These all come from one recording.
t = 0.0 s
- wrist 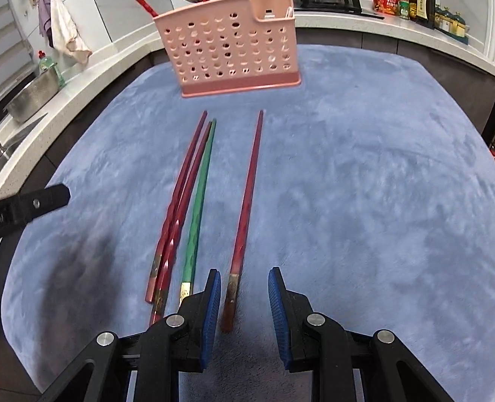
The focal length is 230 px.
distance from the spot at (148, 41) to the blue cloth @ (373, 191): 823 millimeters
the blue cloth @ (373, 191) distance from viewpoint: 178 millimeters
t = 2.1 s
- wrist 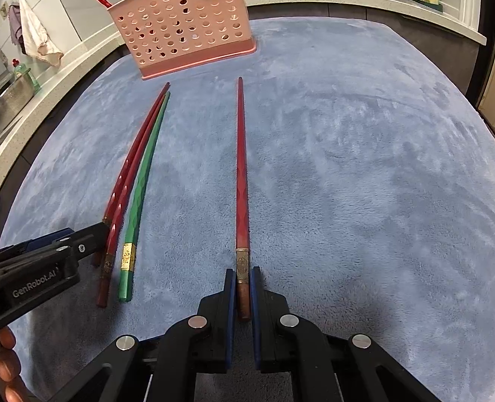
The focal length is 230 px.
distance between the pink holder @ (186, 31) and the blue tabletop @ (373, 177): 293 millimeters
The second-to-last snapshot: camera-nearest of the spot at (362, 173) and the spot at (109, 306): the spot at (109, 306)
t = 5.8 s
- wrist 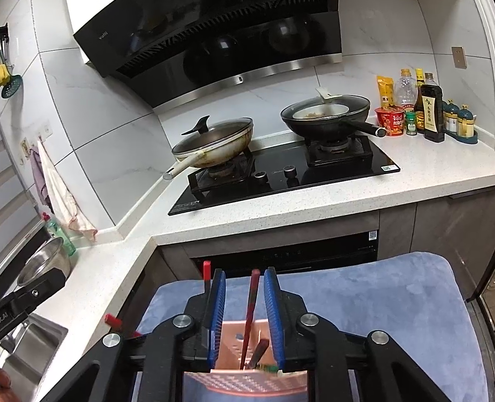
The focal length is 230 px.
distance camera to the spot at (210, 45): 745 millimeters
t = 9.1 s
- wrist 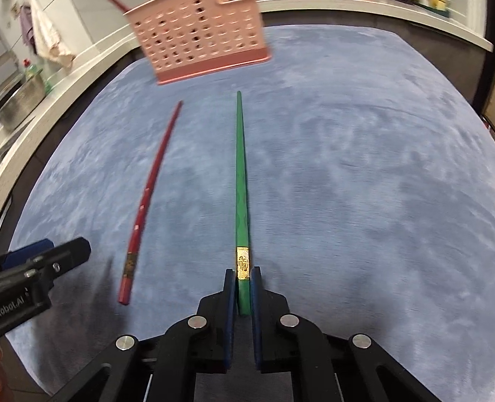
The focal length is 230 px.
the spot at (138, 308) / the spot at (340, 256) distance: 138 millimeters
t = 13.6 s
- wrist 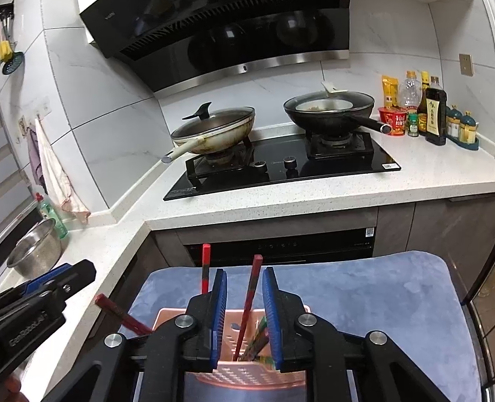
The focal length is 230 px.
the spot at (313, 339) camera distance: 67 millimeters
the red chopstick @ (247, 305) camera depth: 227 millimeters
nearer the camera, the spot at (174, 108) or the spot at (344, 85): the spot at (344, 85)
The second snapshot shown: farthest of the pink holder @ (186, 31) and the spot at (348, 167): the pink holder @ (186, 31)
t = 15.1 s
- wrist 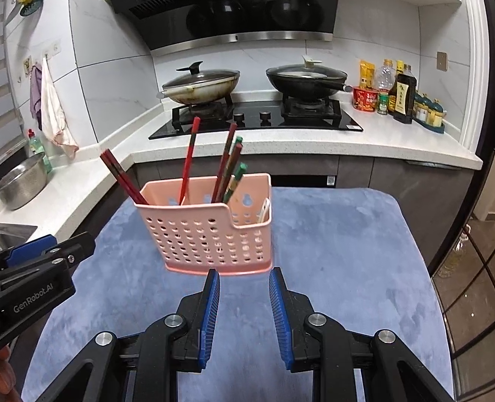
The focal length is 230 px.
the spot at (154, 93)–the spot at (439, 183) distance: 1379 millimeters
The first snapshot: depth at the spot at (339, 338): 64 millimeters
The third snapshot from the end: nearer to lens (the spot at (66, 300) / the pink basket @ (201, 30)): the spot at (66, 300)
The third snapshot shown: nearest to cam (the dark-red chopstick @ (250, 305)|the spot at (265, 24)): the dark-red chopstick @ (250, 305)
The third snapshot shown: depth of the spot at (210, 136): 771 millimeters
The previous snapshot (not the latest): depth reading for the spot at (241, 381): 243 millimeters
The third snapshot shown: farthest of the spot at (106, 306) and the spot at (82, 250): the spot at (82, 250)
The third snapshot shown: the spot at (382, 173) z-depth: 581 millimeters
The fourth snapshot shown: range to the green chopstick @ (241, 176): 174 millimeters
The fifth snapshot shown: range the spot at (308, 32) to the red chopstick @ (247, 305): 918 millimeters
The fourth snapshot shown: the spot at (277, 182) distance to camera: 170 millimeters
